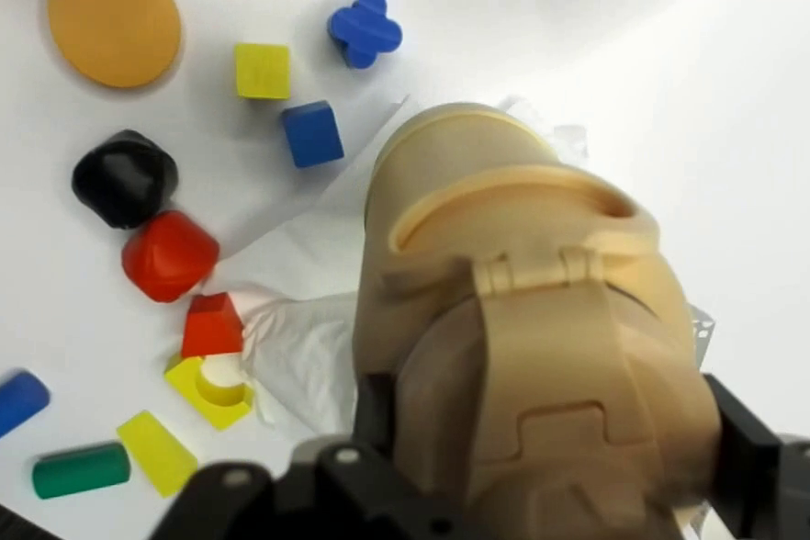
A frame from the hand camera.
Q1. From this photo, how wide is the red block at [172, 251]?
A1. 5.6 cm

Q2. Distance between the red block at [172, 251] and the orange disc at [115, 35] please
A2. 13.0 cm

